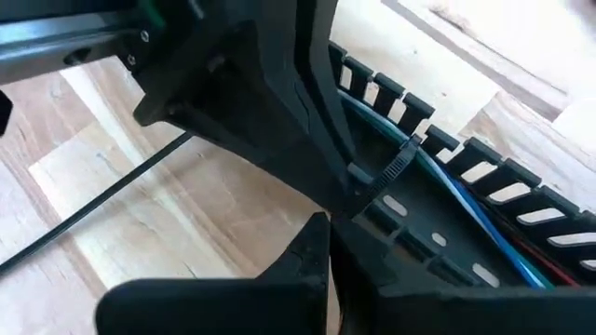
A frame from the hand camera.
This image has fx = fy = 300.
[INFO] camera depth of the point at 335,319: 0.133 m
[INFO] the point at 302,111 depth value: 0.111 m
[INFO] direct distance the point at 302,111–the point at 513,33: 0.159 m
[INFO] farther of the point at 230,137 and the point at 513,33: the point at 513,33
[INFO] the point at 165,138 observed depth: 0.167 m
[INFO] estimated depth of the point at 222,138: 0.128 m
